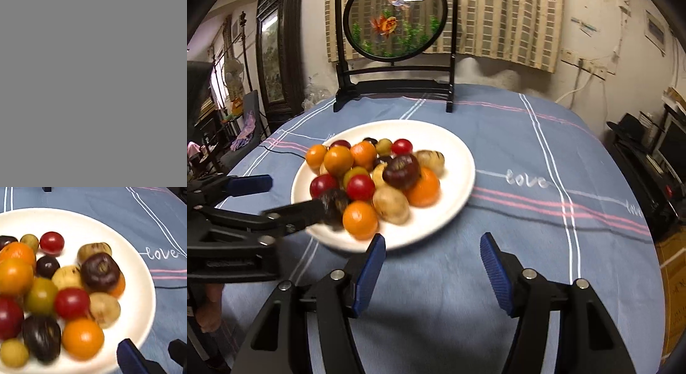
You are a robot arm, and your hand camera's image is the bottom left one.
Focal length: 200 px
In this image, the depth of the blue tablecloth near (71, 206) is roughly 39 cm.
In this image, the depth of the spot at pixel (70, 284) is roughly 21 cm.
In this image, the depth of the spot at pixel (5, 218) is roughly 27 cm.
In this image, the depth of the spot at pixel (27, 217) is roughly 28 cm.
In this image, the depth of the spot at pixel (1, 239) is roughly 23 cm.
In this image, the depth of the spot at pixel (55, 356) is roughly 16 cm.
